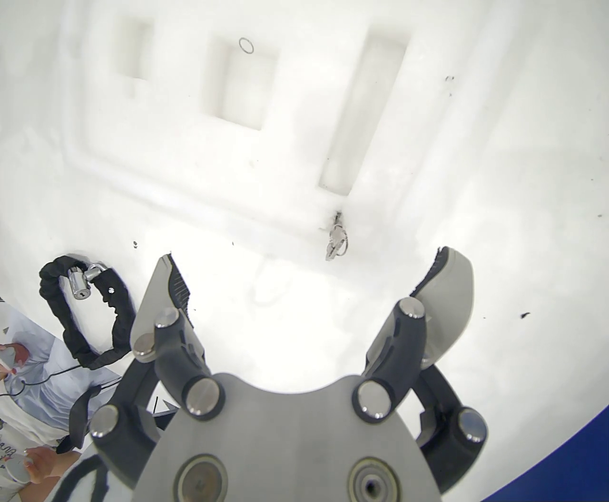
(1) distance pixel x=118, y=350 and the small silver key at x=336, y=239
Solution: 0.365m
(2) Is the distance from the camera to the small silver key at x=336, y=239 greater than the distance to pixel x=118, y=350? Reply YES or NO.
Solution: NO
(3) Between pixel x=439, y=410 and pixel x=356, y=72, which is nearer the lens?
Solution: pixel x=439, y=410
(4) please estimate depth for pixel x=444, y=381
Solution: 0.079m
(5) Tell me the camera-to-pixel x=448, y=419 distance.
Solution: 0.066m
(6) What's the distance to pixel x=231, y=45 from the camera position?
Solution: 0.143m
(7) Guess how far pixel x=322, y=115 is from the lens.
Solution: 0.144m
